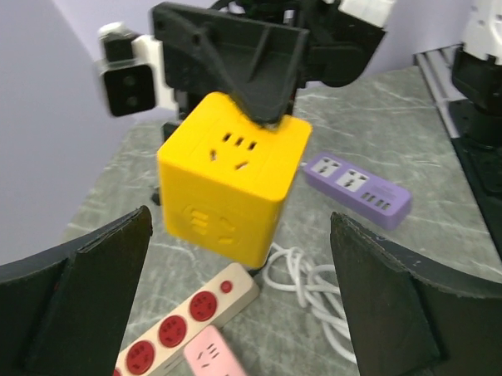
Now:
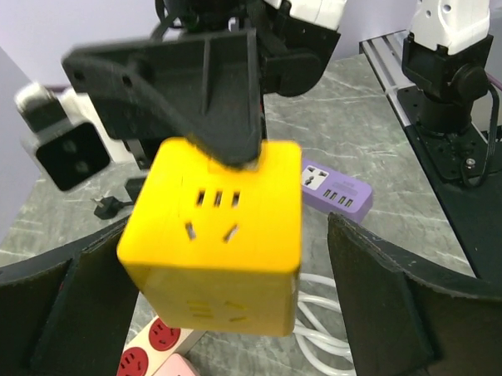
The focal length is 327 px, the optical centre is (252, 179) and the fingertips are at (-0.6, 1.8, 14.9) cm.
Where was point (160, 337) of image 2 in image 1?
[199, 309]
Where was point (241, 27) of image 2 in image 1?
[295, 24]
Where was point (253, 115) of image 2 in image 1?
[285, 92]
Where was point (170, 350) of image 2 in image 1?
[207, 322]
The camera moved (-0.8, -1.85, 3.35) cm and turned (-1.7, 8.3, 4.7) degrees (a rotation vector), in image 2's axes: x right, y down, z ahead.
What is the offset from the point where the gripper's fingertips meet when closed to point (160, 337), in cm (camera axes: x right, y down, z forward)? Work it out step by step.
Match in image 1: (199, 309)
Lens distortion: small
With the camera's turn undone = (199, 309) rotated by (1.7, -8.3, -4.7) degrees = (161, 308)
Disparity in y = 308 - 337 = -29 px
Pixels from centre = 308 - 179 = 129 px
Depth = (focal length * move down - pixels from centre * move ahead) / disparity = (327 * (-1.85) - 129 * 3.35) / (-29) = (-604.95 - 432.15) / (-29) = -1037.1 / (-29) = 35.8 cm
Right of the camera ≈ -10.2 cm
Down from the camera ≈ 17.5 cm
Offset = (right, down, depth) - fingertips = (-10.2, 17.5, 35.8) - (-0.6, 1.8, 14.9) = (-9.6, 15.7, 20.9) cm
Would closing now pinch that exact spot? no
